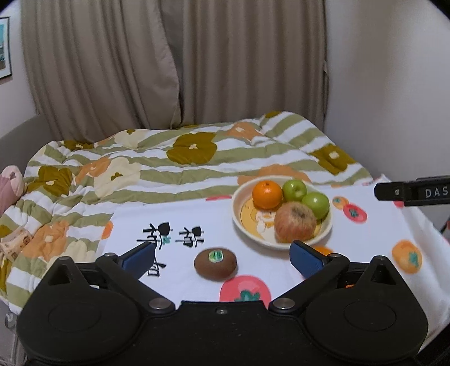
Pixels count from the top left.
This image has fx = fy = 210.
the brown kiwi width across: 66 mm.
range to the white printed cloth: 349 mm.
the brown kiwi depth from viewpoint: 296 mm.
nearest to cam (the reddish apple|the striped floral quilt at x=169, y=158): The reddish apple.
